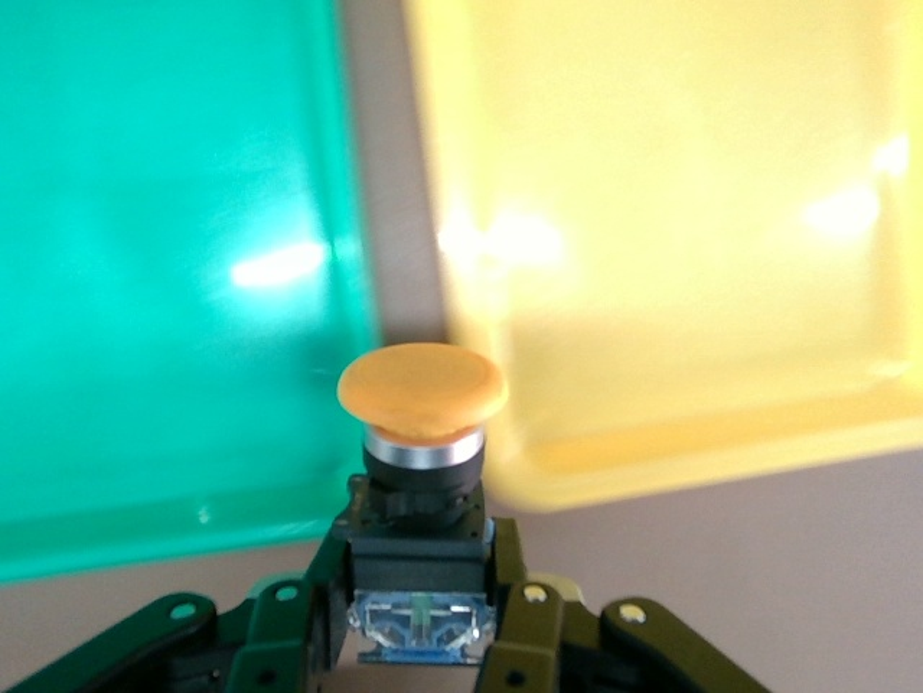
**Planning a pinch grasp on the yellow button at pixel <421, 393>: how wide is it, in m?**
Somewhere near 0.04 metres.

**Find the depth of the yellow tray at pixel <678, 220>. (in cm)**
That's 28 centimetres.

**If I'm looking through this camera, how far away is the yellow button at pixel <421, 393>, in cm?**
It's 13 centimetres away.

